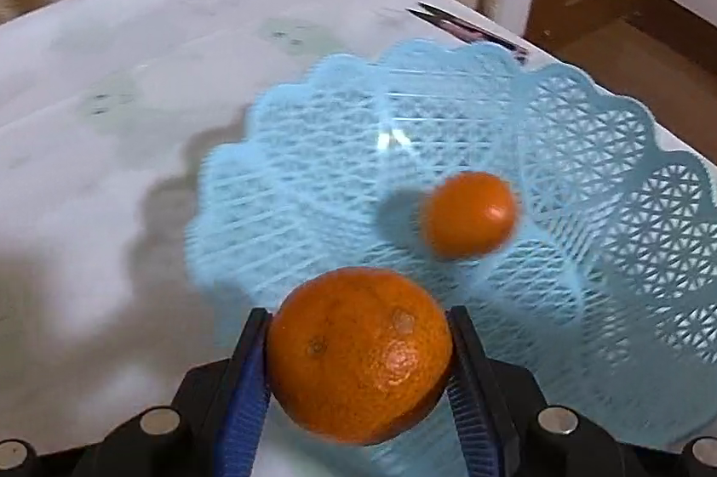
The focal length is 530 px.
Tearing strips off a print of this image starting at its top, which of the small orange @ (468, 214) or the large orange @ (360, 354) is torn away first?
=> the small orange
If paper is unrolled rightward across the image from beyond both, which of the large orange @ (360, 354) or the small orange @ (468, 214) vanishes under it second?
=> the small orange
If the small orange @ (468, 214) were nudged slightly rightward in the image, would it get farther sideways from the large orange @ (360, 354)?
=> yes
